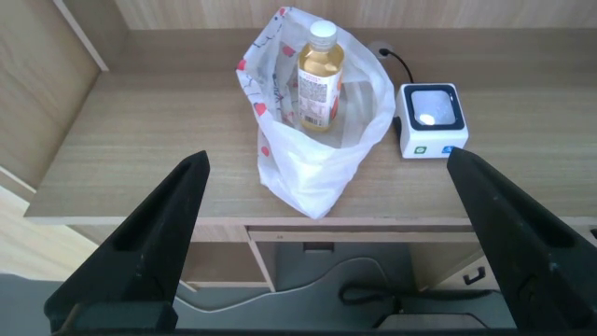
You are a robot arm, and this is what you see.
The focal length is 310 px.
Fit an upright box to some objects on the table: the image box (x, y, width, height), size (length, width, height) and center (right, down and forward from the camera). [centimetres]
- white scanner box: [395, 83, 73, 76]; [10.7, 9.9, 6.8]; [20.6, -7.1, 50.8] cm

